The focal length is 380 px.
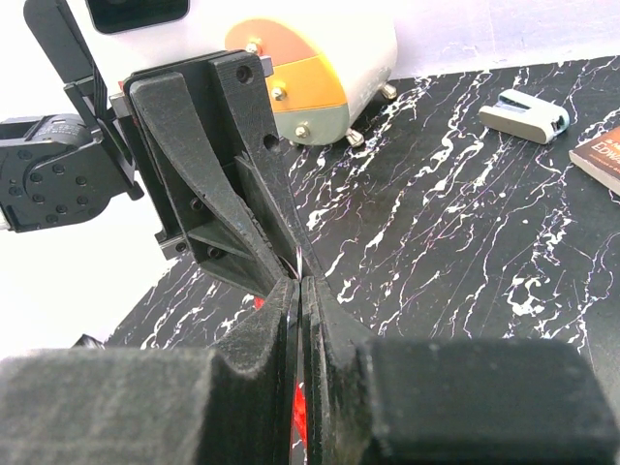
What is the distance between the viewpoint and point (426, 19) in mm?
623

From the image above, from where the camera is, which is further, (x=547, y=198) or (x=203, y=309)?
(x=203, y=309)

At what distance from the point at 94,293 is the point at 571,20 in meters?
0.854

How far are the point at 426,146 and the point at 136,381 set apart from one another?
0.573 metres

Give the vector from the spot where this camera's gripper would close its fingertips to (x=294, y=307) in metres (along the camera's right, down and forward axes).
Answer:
(0.003, 0.005, -0.031)

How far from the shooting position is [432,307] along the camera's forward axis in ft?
1.273

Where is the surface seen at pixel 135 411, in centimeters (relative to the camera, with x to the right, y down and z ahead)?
(-1.4, 1.4, 3.0)

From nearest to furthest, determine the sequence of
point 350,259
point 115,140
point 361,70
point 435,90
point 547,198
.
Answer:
point 115,140
point 547,198
point 350,259
point 361,70
point 435,90

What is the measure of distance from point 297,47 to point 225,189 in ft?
1.407

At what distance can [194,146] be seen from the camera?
0.164 meters

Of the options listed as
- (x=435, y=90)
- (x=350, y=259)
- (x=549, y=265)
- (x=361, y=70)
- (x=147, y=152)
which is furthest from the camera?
(x=435, y=90)

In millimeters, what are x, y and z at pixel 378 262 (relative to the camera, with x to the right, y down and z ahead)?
(82, 31, 462)

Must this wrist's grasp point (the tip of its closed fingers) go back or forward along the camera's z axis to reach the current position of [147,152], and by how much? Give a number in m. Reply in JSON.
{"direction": "forward", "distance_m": 0.036}

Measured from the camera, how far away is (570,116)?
1.496 feet

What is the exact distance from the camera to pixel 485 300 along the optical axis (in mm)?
364

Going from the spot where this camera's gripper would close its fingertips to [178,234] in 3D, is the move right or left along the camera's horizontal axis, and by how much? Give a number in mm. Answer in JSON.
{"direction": "left", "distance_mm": 65}

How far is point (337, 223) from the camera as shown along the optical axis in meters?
0.547

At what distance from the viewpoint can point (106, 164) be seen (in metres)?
0.229

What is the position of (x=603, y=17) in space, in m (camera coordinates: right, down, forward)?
(0.368, -0.275, 0.476)

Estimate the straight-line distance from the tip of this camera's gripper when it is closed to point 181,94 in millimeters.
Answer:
91

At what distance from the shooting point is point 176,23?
171mm

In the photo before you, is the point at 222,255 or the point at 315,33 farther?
the point at 315,33

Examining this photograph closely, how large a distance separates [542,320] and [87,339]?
0.726 m

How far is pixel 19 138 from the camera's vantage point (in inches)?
9.09

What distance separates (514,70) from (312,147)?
0.351 metres

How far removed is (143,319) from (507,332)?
1.810 feet

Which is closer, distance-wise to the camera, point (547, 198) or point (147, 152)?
point (147, 152)
